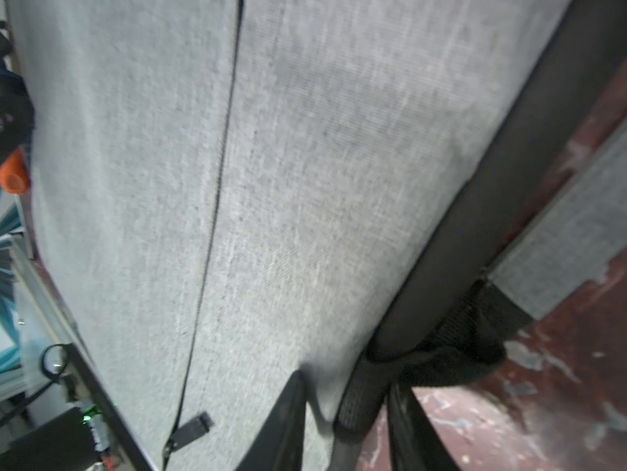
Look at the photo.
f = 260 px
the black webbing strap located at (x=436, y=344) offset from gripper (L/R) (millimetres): right by 30
